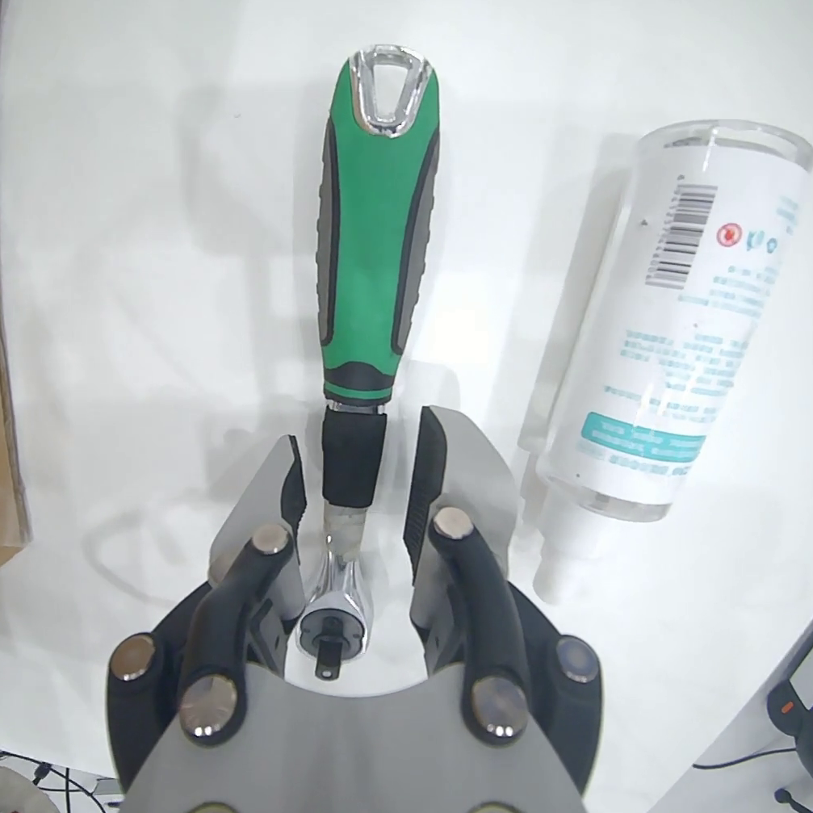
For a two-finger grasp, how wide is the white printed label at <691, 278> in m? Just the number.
0.038
